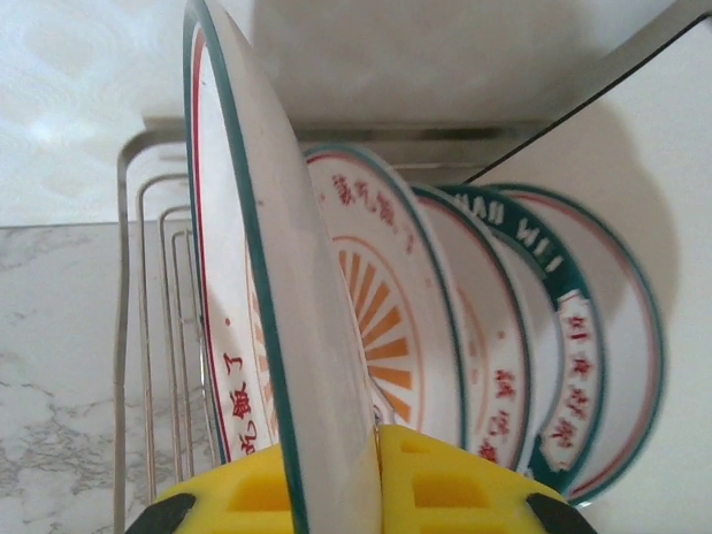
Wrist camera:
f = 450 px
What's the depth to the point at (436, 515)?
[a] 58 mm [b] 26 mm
a

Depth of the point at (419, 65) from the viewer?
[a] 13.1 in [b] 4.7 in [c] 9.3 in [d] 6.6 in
c

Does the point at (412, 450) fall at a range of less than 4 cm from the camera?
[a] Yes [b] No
b

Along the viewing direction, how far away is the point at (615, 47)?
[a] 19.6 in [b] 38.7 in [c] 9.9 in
c

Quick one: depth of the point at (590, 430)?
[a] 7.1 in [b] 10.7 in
a

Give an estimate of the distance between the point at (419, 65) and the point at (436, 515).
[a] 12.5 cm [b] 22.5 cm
b

